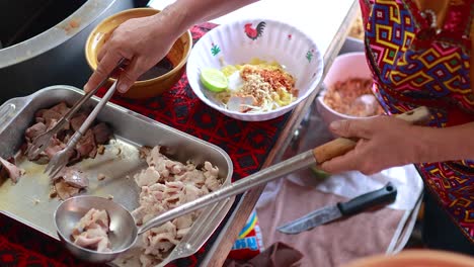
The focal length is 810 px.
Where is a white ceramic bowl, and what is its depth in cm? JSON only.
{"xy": [260, 49], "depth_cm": 115.1}
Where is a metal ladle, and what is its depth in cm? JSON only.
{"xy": [130, 229], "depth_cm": 94.2}
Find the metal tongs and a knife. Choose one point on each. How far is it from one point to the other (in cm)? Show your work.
Metal tongs: pixel (77, 136), depth ~ 99.9 cm
Knife: pixel (341, 209), depth ~ 139.1 cm
Gap in the image plane ~ 39.7 cm
Depth gap = 139.1 - 99.9 = 39.2 cm
Straight-line distance = sqrt(gap in the image plane**2 + depth gap**2) = sqrt(39.7**2 + 39.2**2) = 55.8 cm
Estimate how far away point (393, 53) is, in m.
0.959
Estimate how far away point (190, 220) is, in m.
0.953
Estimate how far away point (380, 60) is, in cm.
98.0
